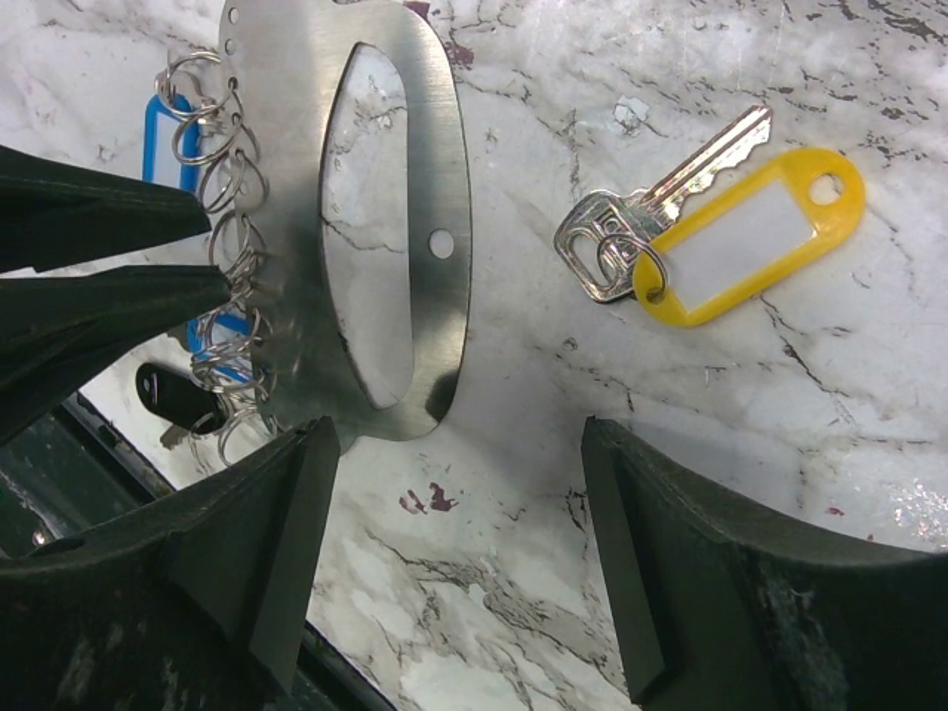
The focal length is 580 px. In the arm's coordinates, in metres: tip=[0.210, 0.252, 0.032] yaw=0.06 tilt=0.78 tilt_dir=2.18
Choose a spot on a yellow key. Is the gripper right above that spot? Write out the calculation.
Yellow key: pixel (765, 228)
Spot straight below the gripper: (490, 413)
Gap right in the image ≈ 0.066 m
Gap up in the image ≈ 0.051 m
Image right, in the arm's axes = (cos(yaw), sin(yaw)) = (cos(0.06), sin(0.06)) = (0.998, 0.060)
Image up, in the arm's axes = (-sin(yaw), cos(yaw)) = (-0.060, 0.998)
Move = gap right × image right + gap up × image up = 0.066 × (0.998, 0.060) + 0.051 × (-0.060, 0.998) = (0.063, 0.055) m
New position = tip + move = (0.210, 0.252) + (0.063, 0.055) = (0.273, 0.307) m
Distance to move = √(0.063² + 0.055²) = 0.084 m
Lined up (within 0.02 m)? 0.084 ≥ 0.02, so no
